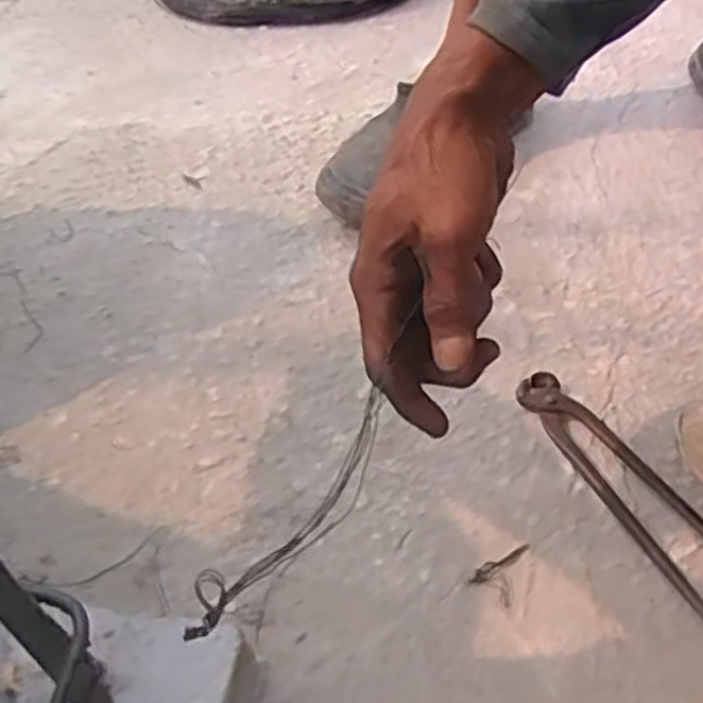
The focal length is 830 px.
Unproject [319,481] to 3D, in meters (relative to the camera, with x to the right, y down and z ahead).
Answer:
(-0.020, 0.088, 0.579)

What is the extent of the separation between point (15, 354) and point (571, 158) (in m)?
0.54

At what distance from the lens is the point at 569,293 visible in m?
0.69

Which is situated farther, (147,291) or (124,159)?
(124,159)

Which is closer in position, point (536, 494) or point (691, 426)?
point (691, 426)

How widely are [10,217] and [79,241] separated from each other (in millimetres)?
85

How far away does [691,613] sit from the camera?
48.5 centimetres

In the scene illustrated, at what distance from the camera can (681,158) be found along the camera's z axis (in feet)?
2.58

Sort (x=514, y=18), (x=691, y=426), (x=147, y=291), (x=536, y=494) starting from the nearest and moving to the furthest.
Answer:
1. (x=514, y=18)
2. (x=691, y=426)
3. (x=536, y=494)
4. (x=147, y=291)

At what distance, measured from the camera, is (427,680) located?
0.48 m

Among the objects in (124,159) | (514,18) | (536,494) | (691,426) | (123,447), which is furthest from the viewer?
(124,159)

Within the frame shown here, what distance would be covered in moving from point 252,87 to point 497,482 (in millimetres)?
589

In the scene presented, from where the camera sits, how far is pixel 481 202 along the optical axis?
1.215 feet

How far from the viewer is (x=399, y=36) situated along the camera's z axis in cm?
100.3

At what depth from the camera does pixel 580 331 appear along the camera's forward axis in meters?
0.65

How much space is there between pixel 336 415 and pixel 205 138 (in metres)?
0.41

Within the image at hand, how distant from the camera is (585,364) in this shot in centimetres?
62.4

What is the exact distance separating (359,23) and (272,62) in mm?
140

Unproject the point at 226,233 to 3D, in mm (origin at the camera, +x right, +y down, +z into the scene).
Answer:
(-112, -110, 779)

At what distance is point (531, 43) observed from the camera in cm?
38.0

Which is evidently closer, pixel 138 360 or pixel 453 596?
pixel 453 596

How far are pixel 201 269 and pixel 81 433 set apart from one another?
0.597 feet

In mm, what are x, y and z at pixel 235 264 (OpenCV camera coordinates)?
(-100, -78, 748)
